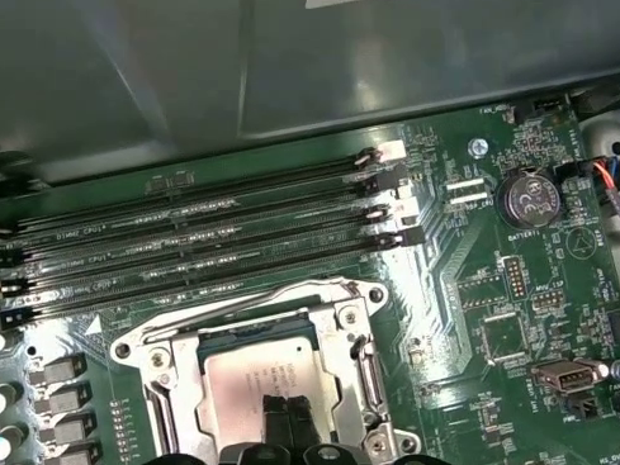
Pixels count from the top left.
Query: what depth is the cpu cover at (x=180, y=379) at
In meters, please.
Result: 0.174 meters
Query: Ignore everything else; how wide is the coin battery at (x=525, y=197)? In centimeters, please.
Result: 2.3 centimeters
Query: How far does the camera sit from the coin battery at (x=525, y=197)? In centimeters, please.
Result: 18.7 centimeters
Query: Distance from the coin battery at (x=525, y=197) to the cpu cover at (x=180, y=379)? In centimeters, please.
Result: 14.3 centimeters
